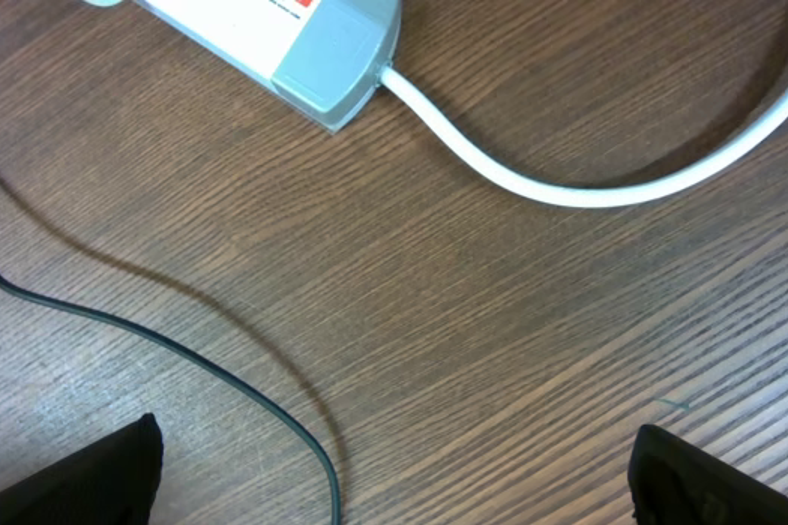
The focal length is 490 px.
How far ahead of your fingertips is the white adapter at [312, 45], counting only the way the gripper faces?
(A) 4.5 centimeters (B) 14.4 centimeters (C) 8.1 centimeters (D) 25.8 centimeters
(B)
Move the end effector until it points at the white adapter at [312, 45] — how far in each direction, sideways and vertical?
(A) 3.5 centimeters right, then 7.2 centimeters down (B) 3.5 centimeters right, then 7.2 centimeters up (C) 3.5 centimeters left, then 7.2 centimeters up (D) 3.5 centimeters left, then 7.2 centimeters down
(C)
